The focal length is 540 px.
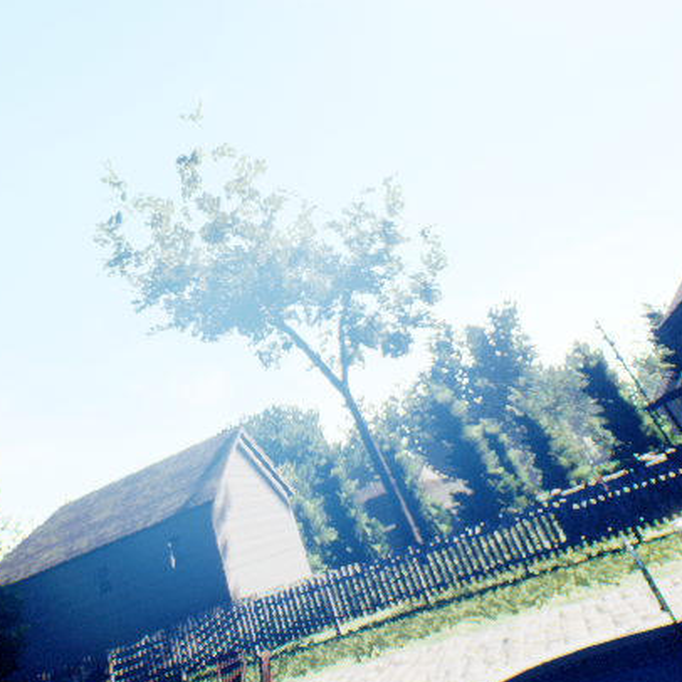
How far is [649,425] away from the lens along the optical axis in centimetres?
4091

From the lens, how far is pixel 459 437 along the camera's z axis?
4450 cm

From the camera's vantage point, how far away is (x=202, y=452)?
3415cm

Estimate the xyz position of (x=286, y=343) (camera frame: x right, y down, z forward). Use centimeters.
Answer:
(-379, 4, 3495)

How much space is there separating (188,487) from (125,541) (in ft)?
14.7

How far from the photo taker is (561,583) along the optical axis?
12128 millimetres

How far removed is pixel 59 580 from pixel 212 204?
24.0 meters

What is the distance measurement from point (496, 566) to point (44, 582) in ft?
92.7

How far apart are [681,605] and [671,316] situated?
27416mm

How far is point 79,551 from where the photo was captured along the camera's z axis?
30.9 m

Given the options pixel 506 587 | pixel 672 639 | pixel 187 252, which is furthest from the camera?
pixel 187 252

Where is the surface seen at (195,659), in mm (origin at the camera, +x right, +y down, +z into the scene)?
(-4551, 9492, 17015)

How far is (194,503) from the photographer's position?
96.1ft

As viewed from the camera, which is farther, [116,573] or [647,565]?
[116,573]

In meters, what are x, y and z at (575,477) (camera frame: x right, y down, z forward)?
(15.69, 9.12, 41.17)

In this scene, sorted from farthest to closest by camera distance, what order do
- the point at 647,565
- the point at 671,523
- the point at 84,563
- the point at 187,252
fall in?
the point at 84,563 → the point at 187,252 → the point at 671,523 → the point at 647,565

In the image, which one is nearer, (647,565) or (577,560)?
(647,565)

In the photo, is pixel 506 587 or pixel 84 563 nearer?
pixel 506 587

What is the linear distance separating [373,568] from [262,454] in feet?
70.3

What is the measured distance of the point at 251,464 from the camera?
3543 cm

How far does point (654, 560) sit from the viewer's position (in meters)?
11.5

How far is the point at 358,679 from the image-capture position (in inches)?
394

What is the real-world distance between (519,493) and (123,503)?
140 feet
